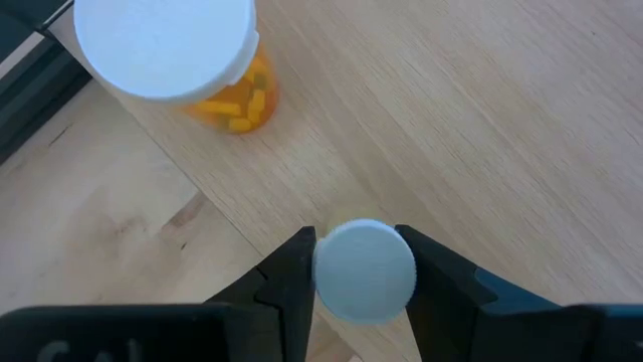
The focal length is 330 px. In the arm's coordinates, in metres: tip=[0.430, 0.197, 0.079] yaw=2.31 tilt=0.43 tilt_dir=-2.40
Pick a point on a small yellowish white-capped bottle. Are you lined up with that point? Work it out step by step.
Small yellowish white-capped bottle: pixel (364, 272)
Spot straight below the gripper: (354, 240)
Offset right in the picture ≈ 0.000 m
Offset up in the picture ≈ -0.005 m
Picture right, in the arm's axes = (cos(yaw), sin(yaw)) = (cos(2.31), sin(2.31)) = (-0.674, 0.739)
Picture up, in the arm's axes = (-sin(yaw), cos(yaw)) = (-0.739, -0.674)
Move = offset right · picture right + offset up · picture up = 0.000 · (-0.674, 0.739) + (-0.005) · (-0.739, -0.674) = (0.004, 0.003) m
Goal = tip + move = (0.430, 0.197) + (0.004, 0.003) = (0.434, 0.200) m
Length of the move = √(0.004² + 0.003²) = 0.005 m
Lined up (within 0.02 m)? 0.005 < 0.02, so yes
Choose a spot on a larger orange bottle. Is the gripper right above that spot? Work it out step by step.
Larger orange bottle: pixel (216, 70)
Spot straight below the gripper: (354, 240)
Offset right in the picture ≈ -0.036 m
Offset up in the picture ≈ 0.044 m
Picture right, in the arm's axes = (cos(yaw), sin(yaw)) = (cos(2.31), sin(2.31)) = (-0.674, 0.739)
Picture up, in the arm's axes = (-sin(yaw), cos(yaw)) = (-0.739, -0.674)
Move = offset right · picture right + offset up · picture up = -0.036 · (-0.674, 0.739) + 0.044 · (-0.739, -0.674) = (-0.008, -0.056) m
Goal = tip + move = (0.430, 0.197) + (-0.008, -0.056) = (0.422, 0.141) m
Length of the move = √((-0.008)² + (-0.056)²) = 0.057 m
Lined up (within 0.02 m)? 0.057 ≥ 0.02, so no
